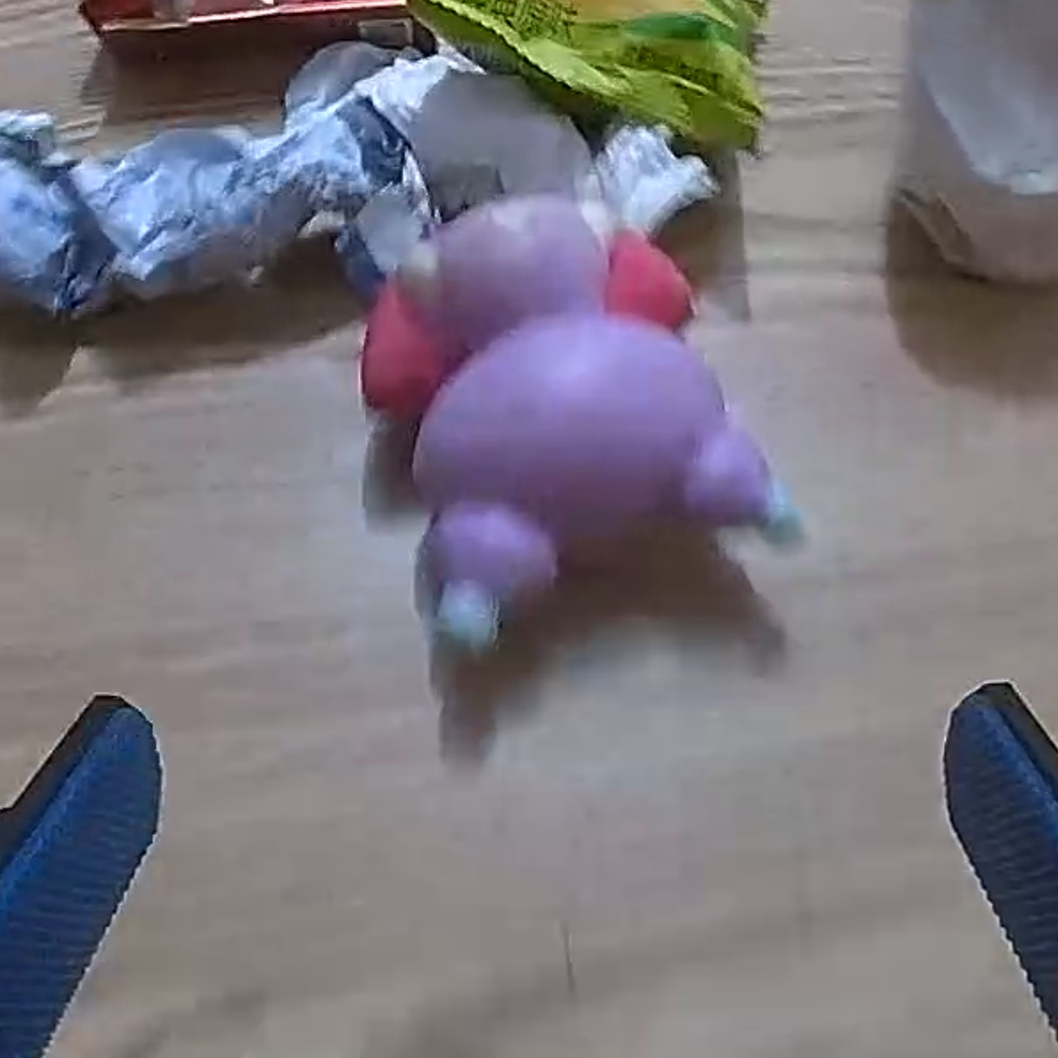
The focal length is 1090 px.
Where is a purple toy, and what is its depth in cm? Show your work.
Position in the image: (581, 423)
Opposite edges: (484, 209), (604, 543)
Size in pixels = sqrt((604 - 484)**2 + (543 - 209)**2) = 355 px
Actual size ~ 6.0 cm
Distance = focal length * actual size / size in pixels = 1090 * 6.0 / 355 = 18.4 cm
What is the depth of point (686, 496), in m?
0.175
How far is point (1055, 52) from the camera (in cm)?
19.4
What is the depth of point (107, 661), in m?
0.180
